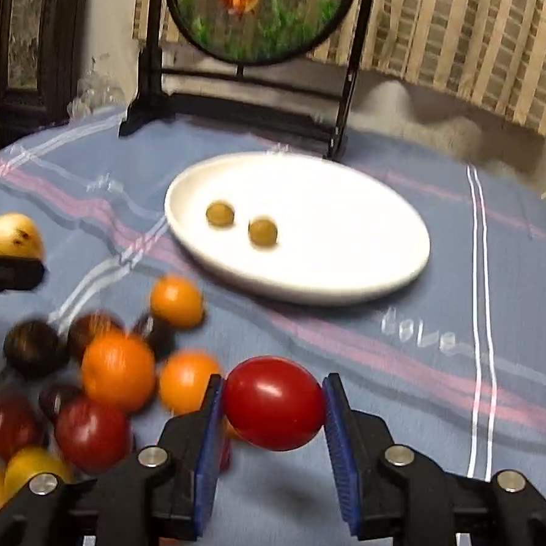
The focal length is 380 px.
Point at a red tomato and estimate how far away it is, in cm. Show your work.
Position in the image: (273, 400)
Edge pixels: (261, 447), (286, 360)
Apparent size = √((286 − 261)² + (447 − 360)²) = 91 px
Actual size ≈ 2.7 cm
Depth = focal length × actual size ÷ apparent size = 380 × 2.7 ÷ 91 = 11.3 cm
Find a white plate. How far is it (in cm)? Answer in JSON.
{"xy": [351, 240], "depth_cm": 36.7}
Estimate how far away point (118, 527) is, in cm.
5.1
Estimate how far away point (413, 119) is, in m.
1.014
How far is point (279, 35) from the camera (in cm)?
45.6
